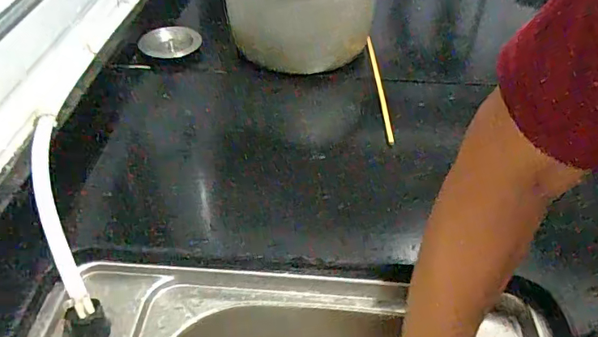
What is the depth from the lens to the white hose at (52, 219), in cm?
44.1
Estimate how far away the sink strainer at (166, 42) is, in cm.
68.1
